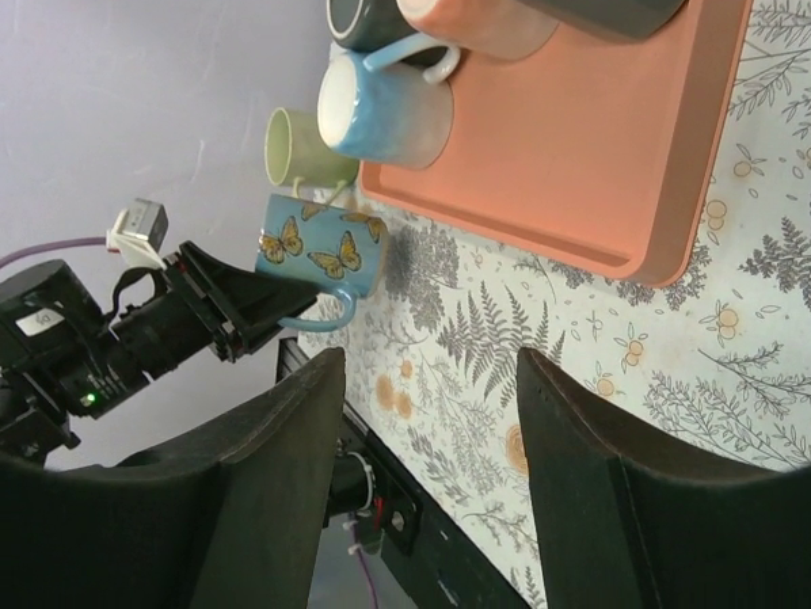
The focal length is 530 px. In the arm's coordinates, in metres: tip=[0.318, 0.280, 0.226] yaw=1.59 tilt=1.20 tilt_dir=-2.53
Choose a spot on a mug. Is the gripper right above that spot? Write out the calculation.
Mug: at (332, 248)
Spot straight below the gripper: (773, 329)
Error right in the picture ≈ -0.330 m
Error up in the picture ≈ 0.059 m
Picture right, in the arm's axes = (cos(yaw), sin(yaw)) = (cos(1.59), sin(1.59)) = (-0.019, 1.000)
Picture up, in the arm's axes = (-sin(yaw), cos(yaw)) = (-1.000, -0.019)
Move = error right · picture right + error up · picture up = -0.330 · (-0.019, 1.000) + 0.059 · (-1.000, -0.019) = (-0.053, -0.331) m
Goal = tip + move = (0.318, 0.280) + (-0.053, -0.331) = (0.265, -0.051) m
Distance to move = √((-0.053)² + (-0.331)²) = 0.335 m
Lined up (within 0.02 m)? 0.335 ≥ 0.02, so no
